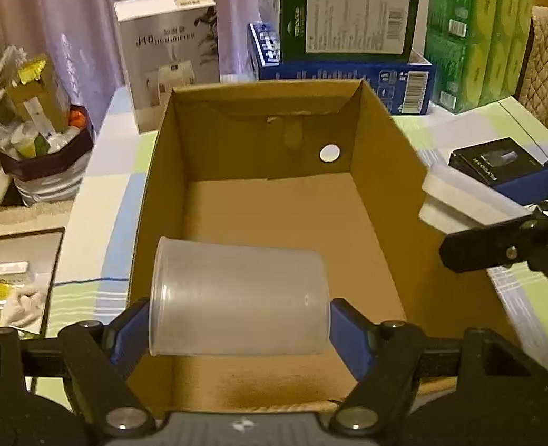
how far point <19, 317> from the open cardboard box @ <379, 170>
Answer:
0.636 m.
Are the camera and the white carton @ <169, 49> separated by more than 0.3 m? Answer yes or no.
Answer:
Yes.
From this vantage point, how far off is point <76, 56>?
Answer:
1.333 m.
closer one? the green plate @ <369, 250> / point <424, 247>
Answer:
Not in frame.
